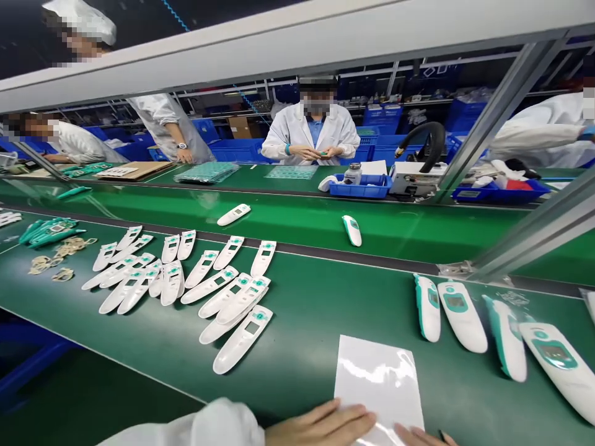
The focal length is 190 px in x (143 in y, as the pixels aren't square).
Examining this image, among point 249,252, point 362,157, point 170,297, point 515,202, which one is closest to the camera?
point 170,297

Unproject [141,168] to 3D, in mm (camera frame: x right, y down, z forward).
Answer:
(-1011, -471, 1194)

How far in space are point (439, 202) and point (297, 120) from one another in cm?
85.7

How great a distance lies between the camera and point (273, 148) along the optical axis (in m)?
1.043

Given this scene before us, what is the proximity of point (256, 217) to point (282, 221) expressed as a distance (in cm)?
14.9

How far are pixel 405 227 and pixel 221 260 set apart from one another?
28.40 inches

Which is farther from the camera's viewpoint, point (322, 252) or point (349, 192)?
point (349, 192)

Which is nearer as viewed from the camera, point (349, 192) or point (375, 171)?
point (349, 192)

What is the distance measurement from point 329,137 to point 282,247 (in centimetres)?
93.8

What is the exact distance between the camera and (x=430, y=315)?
35.1cm

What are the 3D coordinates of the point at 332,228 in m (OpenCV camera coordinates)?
(0.152, 0.031, 0.865)

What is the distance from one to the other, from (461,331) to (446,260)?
69.4 cm

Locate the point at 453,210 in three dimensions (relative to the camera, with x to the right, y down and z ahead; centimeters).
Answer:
(54.1, -5.8, 71.4)

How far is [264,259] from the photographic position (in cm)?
49.9

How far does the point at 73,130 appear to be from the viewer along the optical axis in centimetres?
131.5

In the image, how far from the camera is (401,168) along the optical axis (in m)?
0.696

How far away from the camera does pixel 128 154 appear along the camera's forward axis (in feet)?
10.339

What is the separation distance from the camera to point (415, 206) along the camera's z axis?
0.730 m

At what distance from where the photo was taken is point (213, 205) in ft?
6.007

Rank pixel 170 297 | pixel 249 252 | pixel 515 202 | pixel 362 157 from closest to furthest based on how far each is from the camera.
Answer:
1. pixel 170 297
2. pixel 249 252
3. pixel 515 202
4. pixel 362 157

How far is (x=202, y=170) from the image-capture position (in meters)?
0.990

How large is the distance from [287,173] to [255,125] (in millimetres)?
2853
